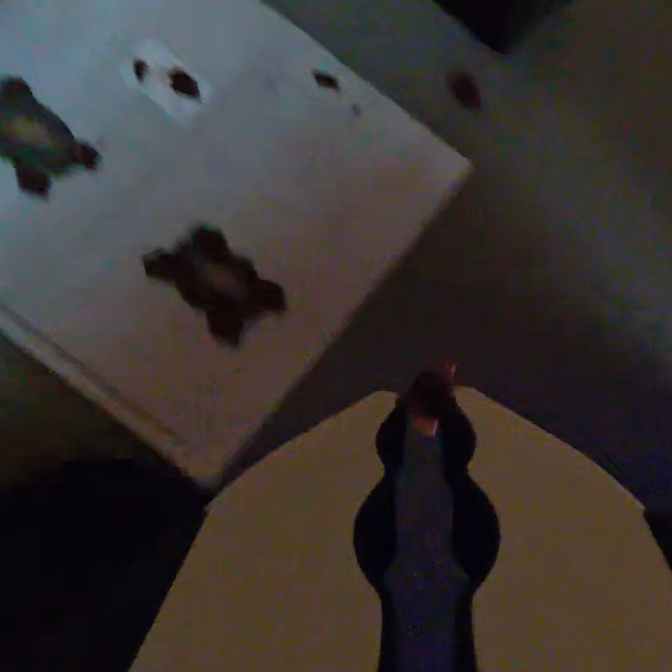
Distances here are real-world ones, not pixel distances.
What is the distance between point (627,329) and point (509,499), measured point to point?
That's roughly 0.225m.
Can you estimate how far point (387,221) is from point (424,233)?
About 0.016m.
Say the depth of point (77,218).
I'd say 0.306m.
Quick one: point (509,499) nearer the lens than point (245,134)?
Yes.
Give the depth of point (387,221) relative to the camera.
Maybe 0.306m.
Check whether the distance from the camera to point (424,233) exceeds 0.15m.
Yes.
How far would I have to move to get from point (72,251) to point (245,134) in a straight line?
About 0.085m, straight-line.
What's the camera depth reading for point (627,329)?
0.290m.
